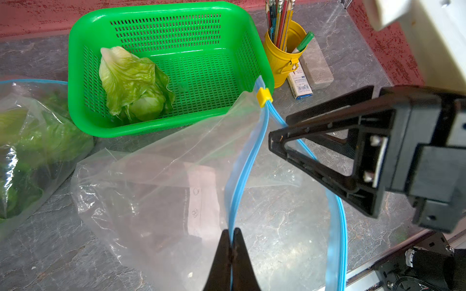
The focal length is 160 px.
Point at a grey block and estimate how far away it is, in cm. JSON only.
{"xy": [315, 65], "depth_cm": 45.2}
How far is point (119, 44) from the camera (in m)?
0.38
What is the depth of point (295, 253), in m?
0.34
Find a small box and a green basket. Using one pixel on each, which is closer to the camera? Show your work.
Small box: at (300, 83), depth ≈ 45.1 cm
Green basket: at (161, 10), depth ≈ 35.7 cm
Compare the depths: 35.7 < 45.1
Closer to the camera: green basket
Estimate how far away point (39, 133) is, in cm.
23.3
